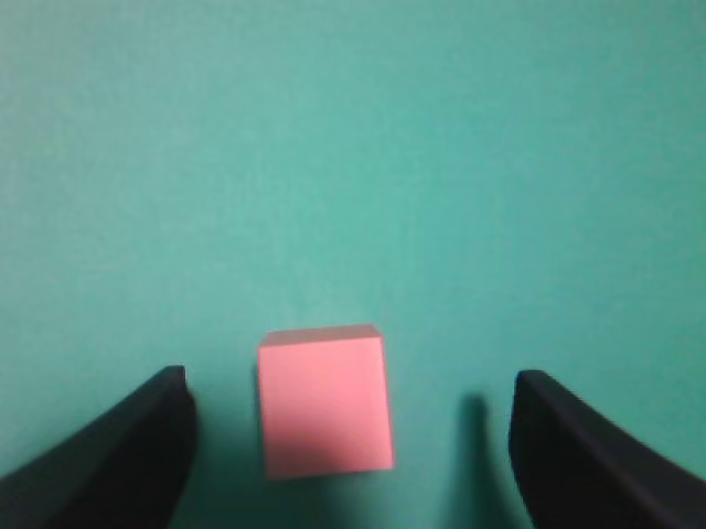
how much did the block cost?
Can't tell from the photo
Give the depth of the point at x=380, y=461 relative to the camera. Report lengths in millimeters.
Somewhere near 125mm.
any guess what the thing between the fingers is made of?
Looks like plastic or painted wood
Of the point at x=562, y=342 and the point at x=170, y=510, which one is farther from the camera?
The point at x=562, y=342, by depth.
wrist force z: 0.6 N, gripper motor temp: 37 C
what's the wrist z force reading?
0.6 N
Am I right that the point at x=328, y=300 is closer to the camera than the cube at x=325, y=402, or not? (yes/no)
no
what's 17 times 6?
102
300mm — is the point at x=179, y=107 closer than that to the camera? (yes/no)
yes
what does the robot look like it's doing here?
Probably lining up to grasp a block
